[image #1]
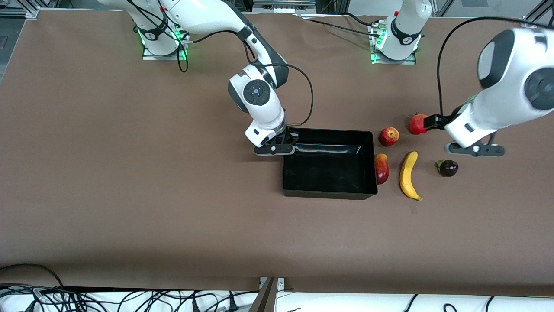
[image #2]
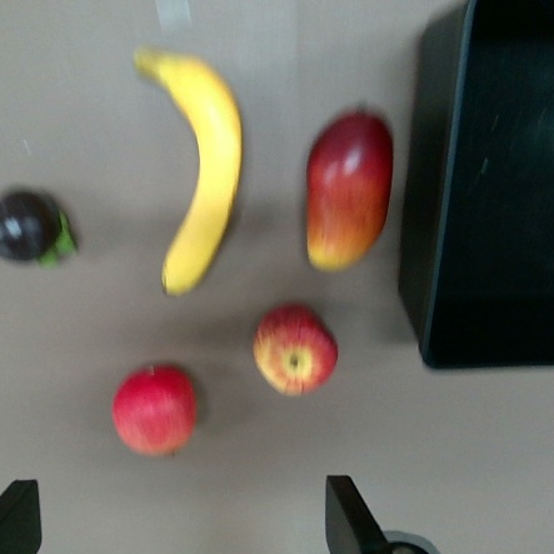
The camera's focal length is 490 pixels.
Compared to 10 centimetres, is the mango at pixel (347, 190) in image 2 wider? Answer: No.
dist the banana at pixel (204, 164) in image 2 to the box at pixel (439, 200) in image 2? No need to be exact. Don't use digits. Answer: Seventeen centimetres.
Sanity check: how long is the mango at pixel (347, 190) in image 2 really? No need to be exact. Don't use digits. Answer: Eleven centimetres.
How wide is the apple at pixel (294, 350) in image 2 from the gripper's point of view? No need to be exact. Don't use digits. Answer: Six centimetres.
